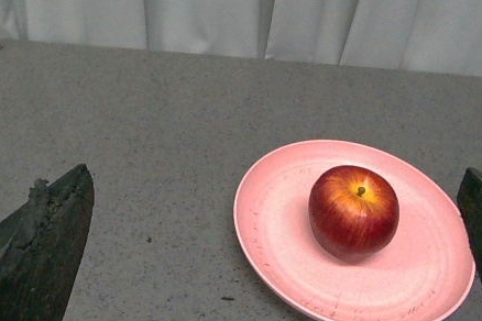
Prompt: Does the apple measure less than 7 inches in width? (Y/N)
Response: Y.

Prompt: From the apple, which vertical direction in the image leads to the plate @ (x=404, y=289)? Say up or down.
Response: down

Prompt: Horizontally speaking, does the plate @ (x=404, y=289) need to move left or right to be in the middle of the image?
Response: left

